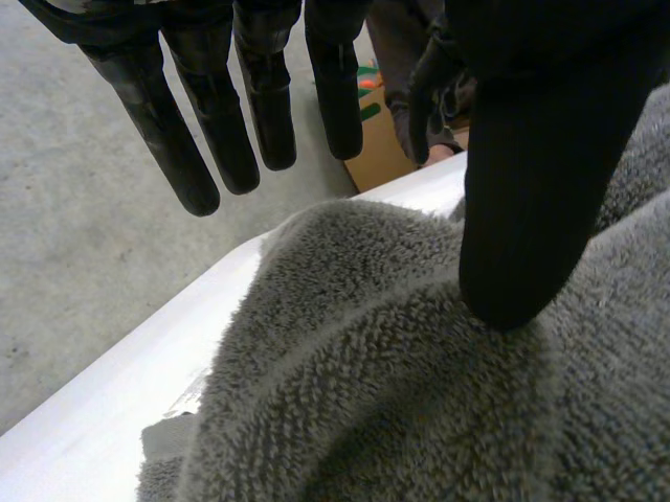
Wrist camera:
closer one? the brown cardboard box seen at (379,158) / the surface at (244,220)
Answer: surface at (244,220)
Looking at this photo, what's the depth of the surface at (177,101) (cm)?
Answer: 86.5
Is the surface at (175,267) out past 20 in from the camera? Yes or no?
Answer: Yes
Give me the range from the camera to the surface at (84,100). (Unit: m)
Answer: 0.702
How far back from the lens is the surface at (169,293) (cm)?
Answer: 73.6
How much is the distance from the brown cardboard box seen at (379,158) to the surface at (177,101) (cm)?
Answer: 54.6
